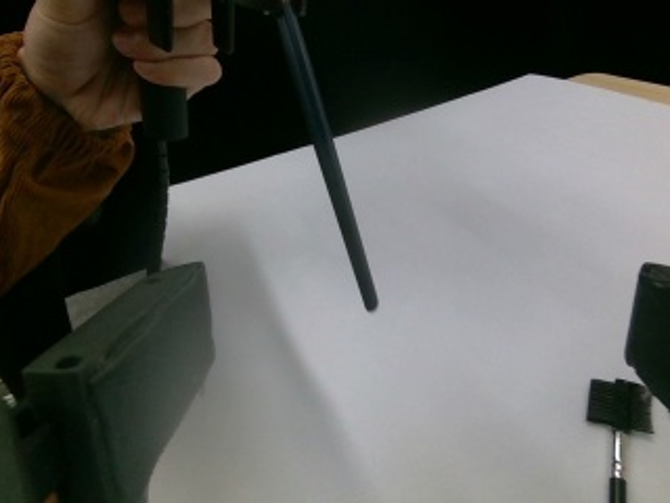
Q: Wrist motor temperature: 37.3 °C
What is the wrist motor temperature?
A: 37.3 °C
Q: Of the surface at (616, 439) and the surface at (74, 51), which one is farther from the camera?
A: The surface at (74, 51).
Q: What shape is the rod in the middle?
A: Long, thin and straight
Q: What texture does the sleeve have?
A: The sleeve has a ribbed, corduroy-like texture.
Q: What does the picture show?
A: A hand grips a dark handle beside a thin dark rod, above a white surface with a small black brush on it and gripper jaws at the edges.
